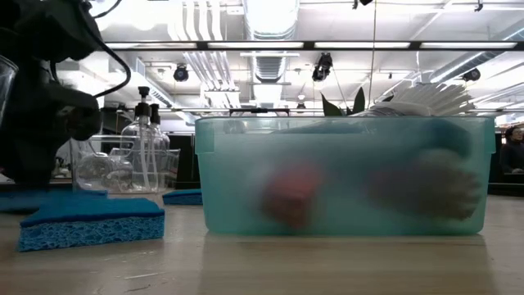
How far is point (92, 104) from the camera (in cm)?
29.2
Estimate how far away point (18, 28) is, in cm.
29.0
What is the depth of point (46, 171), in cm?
30.3
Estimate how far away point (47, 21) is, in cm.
28.0
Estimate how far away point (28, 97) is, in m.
0.260
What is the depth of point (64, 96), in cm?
26.6
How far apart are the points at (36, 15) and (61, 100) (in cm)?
10.4
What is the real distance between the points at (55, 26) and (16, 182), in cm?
17.3
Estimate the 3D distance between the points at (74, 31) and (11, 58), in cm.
8.3
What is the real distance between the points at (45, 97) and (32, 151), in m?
0.084
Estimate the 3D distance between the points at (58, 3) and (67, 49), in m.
0.047
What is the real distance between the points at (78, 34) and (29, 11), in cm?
5.2
